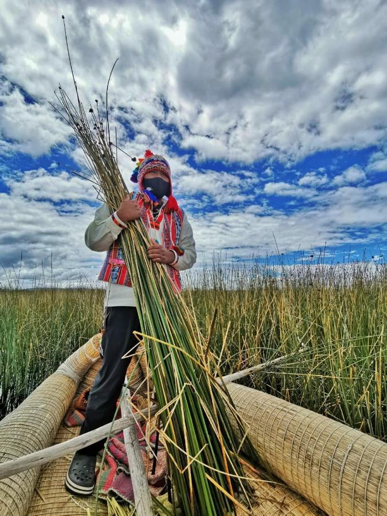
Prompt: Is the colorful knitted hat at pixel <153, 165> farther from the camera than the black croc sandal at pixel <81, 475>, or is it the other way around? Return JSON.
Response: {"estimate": "colorful knitted hat"}

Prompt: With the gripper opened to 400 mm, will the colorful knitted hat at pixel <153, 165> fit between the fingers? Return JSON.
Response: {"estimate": true}

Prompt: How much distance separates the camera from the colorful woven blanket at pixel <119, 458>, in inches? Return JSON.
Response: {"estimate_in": 67}

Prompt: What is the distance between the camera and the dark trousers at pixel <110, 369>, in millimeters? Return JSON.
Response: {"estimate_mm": 1589}

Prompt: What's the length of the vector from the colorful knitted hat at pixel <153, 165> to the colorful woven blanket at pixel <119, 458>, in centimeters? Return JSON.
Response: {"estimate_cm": 154}

